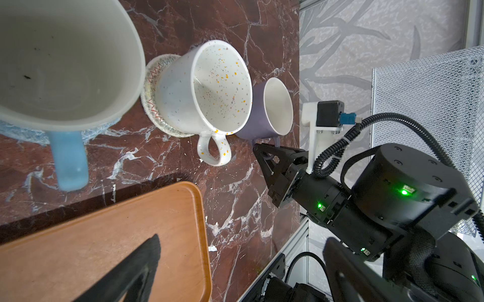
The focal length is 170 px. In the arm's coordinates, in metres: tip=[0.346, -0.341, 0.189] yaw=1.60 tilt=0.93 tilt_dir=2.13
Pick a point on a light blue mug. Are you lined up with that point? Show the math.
Light blue mug: pixel (52, 65)
Spot straight below the gripper: (129, 190)
Gap right in the image ≈ -0.059 m
Gap up in the image ≈ 0.121 m
Image right, in the arm's axes = (cos(yaw), sin(yaw)) = (cos(1.60), sin(1.60)) = (-0.029, 1.000)
Image up, in the arm's axes = (-sin(yaw), cos(yaw)) = (-1.000, -0.029)
Move = gap right * image right + gap up * image up = -0.059 * (-0.029, 1.000) + 0.121 * (-1.000, -0.029) = (-0.119, -0.063) m
New position = tip + move = (0.346, -0.341) + (-0.119, -0.063) = (0.227, -0.404) m
Length of the move = sqrt((-0.119)^2 + (-0.063)^2) = 0.135 m
Lined up (within 0.02 m)? 0.135 >= 0.02, so no
